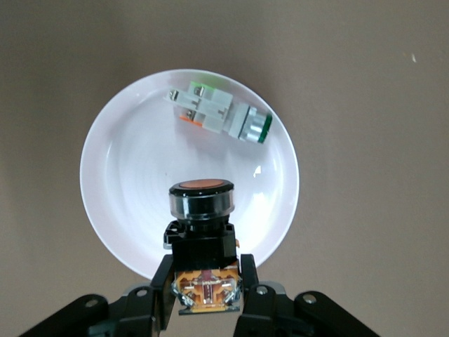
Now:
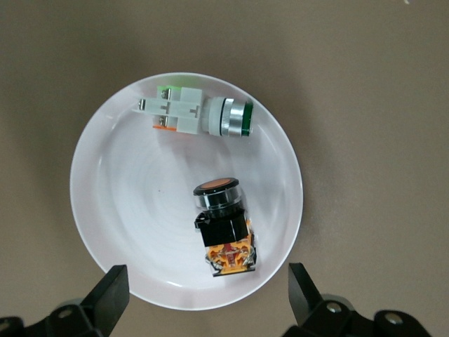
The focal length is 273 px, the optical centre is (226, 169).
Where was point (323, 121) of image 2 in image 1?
[325, 143]
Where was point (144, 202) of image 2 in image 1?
[149, 181]
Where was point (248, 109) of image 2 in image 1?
[268, 121]
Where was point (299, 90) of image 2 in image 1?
[311, 111]
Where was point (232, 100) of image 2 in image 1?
[256, 110]
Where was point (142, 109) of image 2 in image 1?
[173, 99]
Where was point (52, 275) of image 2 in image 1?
[41, 232]
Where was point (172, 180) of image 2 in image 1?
[181, 166]
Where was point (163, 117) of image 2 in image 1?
[192, 112]
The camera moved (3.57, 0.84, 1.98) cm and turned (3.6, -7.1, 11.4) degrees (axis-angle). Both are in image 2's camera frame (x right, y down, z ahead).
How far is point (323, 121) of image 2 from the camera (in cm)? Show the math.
Same point in image 1: (325, 143)
Lens distortion: small
Corrected for the turn = (325, 143) rotated by (-3.6, 7.1, -11.4) degrees = (358, 136)
Shift in x = 358 - 323 = 35 px
Pixels from centre = 358 - 226 = 132 px
Depth = (focal length · move right - pixels from centre · move ahead) / shift = (273 · 3.57 - 132 · 1.98) / 35 = (974.61 - 261.36) / 35 = 713.25 / 35 = 20.4 cm
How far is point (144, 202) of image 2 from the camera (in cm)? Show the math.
Same point in image 1: (149, 181)
Lens distortion: small
Corrected for the turn = (149, 181) rotated by (-3.6, 7.1, -11.4) degrees = (189, 209)
Shift in x = 189 - 144 = 45 px
Pixels from centre = 189 - 226 = -37 px
Depth = (focal length · move right - pixels from centre · move ahead) / shift = (273 · 3.57 - (-37) · 1.98) / 45 = (974.61 - (-73.26)) / 45 = 1047.87 / 45 = 23.3 cm
